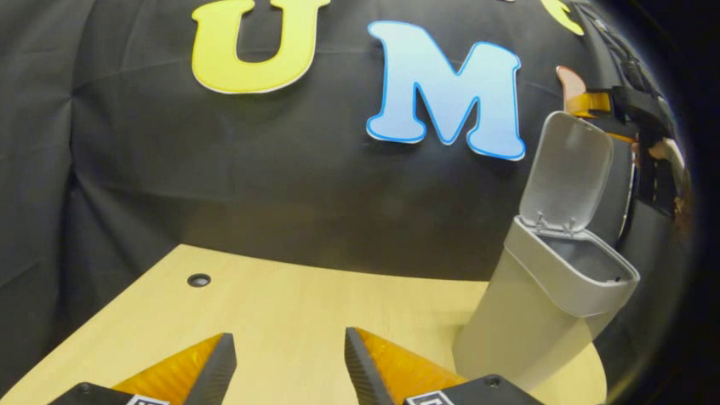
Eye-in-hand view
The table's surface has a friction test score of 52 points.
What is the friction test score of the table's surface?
The table's surface has a friction test score of 52 points.
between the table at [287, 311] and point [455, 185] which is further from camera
point [455, 185]
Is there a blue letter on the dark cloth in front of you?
Yes, there is a light blue letter M on the dark cloth.
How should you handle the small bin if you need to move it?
Grip it gently by its body and keep it upright, avoiding the hinged lid so it doesn't get bent or snapped.
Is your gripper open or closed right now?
It is open.
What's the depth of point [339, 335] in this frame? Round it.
46 centimeters
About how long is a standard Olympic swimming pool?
A standard Olympic swimming pool is 50 metres long.
